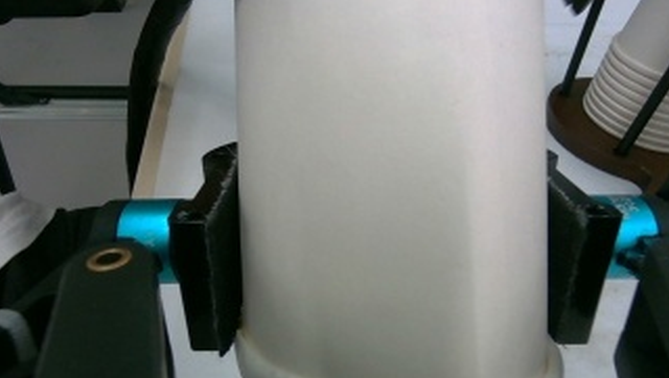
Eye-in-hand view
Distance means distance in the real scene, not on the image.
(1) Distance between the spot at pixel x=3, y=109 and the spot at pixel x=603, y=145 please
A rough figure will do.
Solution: approximately 58in
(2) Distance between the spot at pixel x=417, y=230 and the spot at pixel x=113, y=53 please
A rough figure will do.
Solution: approximately 65in
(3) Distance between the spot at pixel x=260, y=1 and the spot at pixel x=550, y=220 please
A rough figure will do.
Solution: approximately 3in
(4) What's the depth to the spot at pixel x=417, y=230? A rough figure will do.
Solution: approximately 3in
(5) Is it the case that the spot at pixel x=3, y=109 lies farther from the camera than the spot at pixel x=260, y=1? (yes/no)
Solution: yes
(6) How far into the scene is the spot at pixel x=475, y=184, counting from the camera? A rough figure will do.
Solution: approximately 3in
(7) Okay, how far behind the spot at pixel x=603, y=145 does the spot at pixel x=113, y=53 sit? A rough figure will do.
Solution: approximately 48in
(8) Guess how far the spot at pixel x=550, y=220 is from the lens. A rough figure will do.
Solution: approximately 3in
